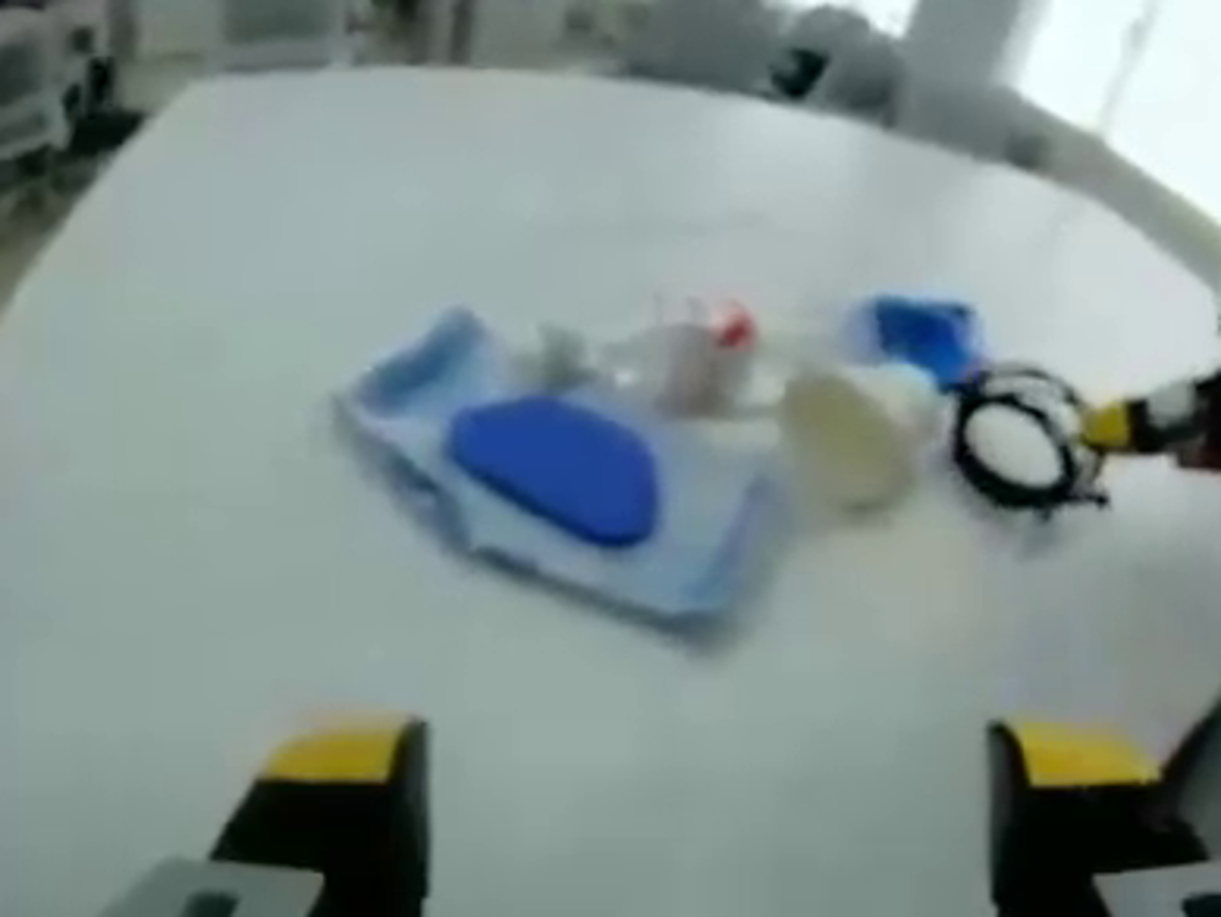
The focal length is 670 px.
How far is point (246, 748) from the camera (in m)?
0.176
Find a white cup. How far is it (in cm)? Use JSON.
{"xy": [864, 425], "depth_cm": 33.2}
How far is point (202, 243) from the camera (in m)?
0.381
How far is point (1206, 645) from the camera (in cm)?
34.4
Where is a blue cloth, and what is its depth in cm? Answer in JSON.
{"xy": [695, 566], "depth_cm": 28.6}
